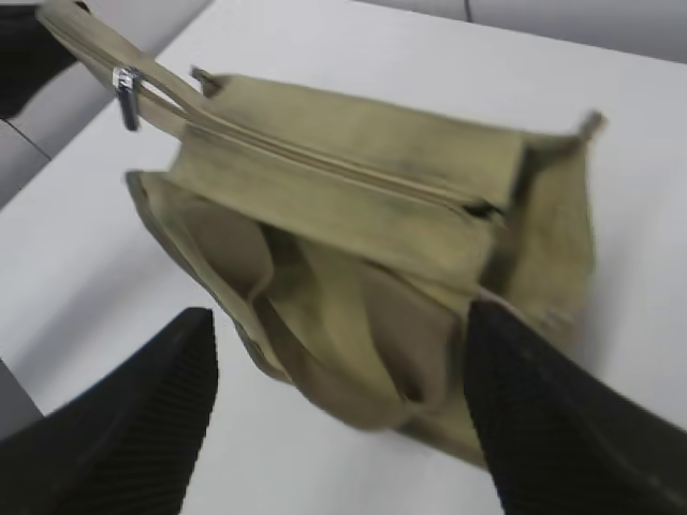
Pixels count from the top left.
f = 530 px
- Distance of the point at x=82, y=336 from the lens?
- Somewhere near 51.8 centimetres.
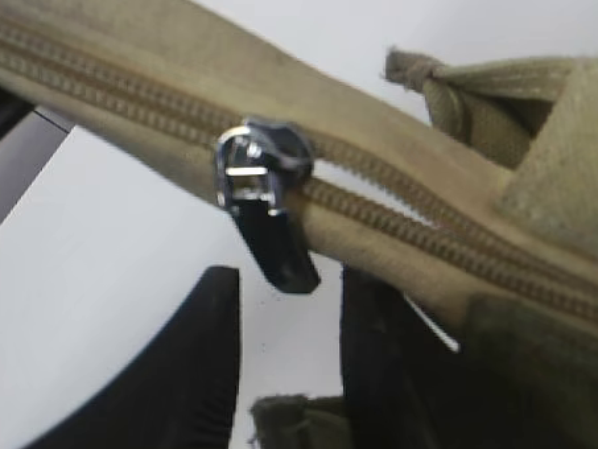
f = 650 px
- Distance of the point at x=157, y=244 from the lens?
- Somewhere near 42.1 centimetres.
